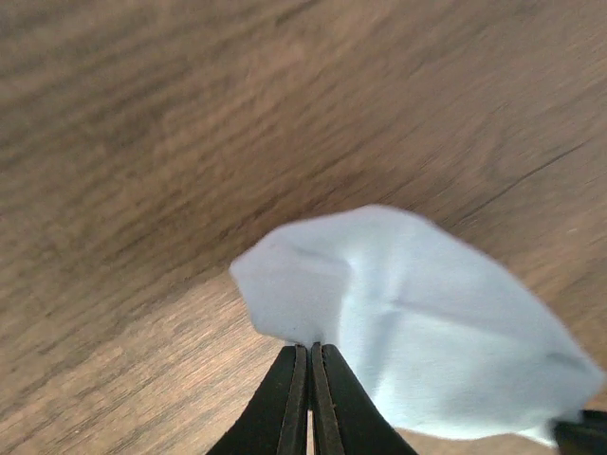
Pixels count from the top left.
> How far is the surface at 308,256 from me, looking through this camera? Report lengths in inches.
approx. 4.6 inches
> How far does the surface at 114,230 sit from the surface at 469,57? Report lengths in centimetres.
approx. 15.2 centimetres
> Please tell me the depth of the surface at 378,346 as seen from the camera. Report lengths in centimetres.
approx. 11.6 centimetres
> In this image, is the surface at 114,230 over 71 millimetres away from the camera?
yep
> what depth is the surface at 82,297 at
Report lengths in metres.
approx. 0.128 metres
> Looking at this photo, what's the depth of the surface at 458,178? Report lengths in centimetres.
approx. 15.6 centimetres
